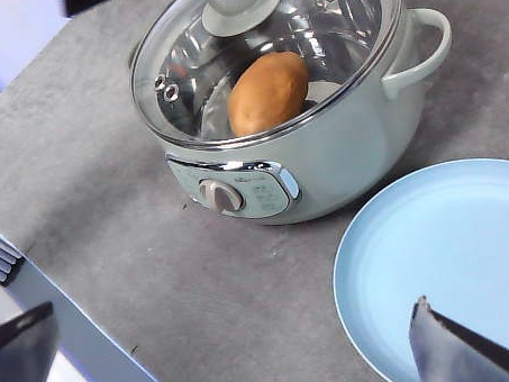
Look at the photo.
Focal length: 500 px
Suppose the image is cut in two down the middle and only the left piece is saved. Is the part of the plate seen at column 482, row 236 in the saved piece?
Answer:
no
To bring the lid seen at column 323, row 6 within the gripper's grasp, should the gripper travel toward the camera image's right side?
Answer:
yes
Using screen coordinates where y increases downward, is the dy needed to move a cursor from the potato to the lid positive or negative?
Answer:
negative
Which side edge of the image is the plate seen at column 482, row 236 close to, right or left?
Answer:
right
